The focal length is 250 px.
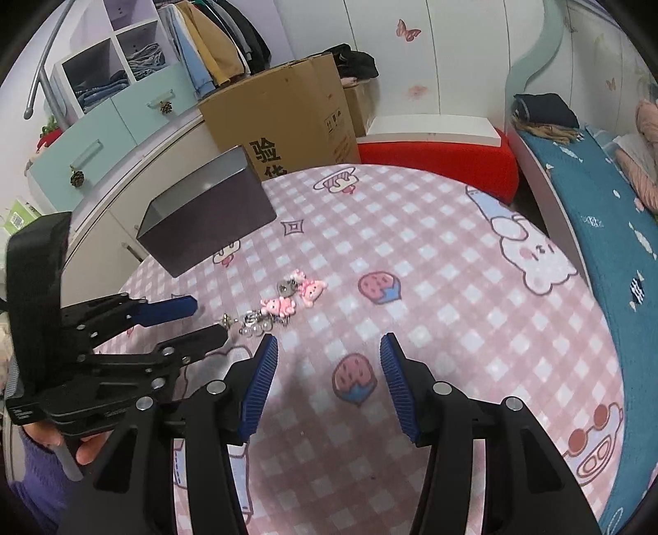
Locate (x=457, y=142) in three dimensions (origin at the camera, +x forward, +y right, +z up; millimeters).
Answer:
(919, 569, 596)

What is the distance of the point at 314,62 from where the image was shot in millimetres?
610

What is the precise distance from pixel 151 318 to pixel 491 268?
265 mm

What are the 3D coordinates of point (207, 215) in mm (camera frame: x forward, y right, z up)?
(225, -121, 59)

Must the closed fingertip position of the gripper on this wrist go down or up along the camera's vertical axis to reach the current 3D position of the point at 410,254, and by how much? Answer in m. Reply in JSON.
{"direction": "up", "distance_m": 0.053}

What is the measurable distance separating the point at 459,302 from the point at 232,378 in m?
0.142

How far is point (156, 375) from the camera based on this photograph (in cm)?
10.4

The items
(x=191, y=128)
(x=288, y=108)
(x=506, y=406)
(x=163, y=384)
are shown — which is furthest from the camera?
(x=191, y=128)

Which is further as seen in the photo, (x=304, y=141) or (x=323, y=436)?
(x=304, y=141)

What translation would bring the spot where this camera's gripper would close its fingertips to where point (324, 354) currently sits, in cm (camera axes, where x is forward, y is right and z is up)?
(2.9, -0.5, -1.4)

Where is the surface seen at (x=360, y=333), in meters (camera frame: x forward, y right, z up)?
(0.161, 0.019, -0.038)

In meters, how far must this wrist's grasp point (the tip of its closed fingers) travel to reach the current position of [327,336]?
0.038

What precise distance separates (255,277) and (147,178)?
0.734 metres

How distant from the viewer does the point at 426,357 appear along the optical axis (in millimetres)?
139

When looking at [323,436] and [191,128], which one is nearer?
[323,436]

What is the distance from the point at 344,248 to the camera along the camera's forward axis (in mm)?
210

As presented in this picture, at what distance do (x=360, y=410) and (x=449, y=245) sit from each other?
0.448 feet

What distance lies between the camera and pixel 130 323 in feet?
0.498

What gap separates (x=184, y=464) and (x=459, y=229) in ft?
0.941

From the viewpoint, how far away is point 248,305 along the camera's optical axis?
200mm

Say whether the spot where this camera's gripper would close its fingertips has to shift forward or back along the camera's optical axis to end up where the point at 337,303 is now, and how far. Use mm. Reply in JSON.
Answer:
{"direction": "forward", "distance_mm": 51}

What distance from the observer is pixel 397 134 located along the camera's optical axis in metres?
1.005

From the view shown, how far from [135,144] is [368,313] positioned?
97.3cm

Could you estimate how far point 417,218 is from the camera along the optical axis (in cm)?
20.9

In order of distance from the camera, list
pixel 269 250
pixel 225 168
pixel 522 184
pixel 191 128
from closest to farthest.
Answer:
pixel 269 250
pixel 225 168
pixel 191 128
pixel 522 184

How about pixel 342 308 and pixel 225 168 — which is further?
pixel 225 168

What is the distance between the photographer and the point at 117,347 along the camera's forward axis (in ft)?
0.707
